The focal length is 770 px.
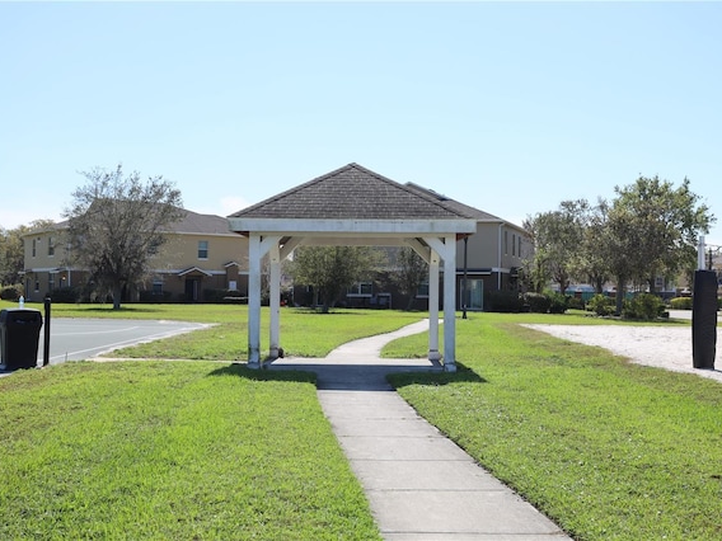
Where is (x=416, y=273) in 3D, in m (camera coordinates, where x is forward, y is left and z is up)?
(54.27, -3.90, -0.22)

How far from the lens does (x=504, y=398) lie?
11.6 meters

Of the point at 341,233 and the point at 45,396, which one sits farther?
the point at 341,233

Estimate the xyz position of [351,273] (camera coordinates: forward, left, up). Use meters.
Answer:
(46.90, 0.58, -0.19)

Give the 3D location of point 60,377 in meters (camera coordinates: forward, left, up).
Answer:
(13.23, 5.11, -1.83)

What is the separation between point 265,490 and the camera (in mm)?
6158

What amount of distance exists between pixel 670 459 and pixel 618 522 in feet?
7.45

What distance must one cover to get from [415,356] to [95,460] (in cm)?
1181

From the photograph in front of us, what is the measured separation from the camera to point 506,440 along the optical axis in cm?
844

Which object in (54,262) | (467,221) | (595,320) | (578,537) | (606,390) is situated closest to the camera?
(578,537)

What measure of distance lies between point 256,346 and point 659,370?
27.5 feet

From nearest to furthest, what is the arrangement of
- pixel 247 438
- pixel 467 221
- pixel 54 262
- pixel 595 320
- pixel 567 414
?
pixel 247 438 < pixel 567 414 < pixel 467 221 < pixel 595 320 < pixel 54 262

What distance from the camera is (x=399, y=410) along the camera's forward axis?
10.9m

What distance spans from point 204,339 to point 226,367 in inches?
283

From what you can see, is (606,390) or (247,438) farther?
(606,390)

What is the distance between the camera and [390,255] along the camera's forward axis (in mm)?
56934

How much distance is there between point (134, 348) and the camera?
19109 millimetres

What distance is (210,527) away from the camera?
208 inches

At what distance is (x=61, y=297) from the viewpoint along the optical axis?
59159 millimetres

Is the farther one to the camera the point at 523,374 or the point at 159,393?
the point at 523,374

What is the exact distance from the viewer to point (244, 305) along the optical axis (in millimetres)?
59330

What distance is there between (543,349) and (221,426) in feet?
44.9

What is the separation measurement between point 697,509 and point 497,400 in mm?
5403
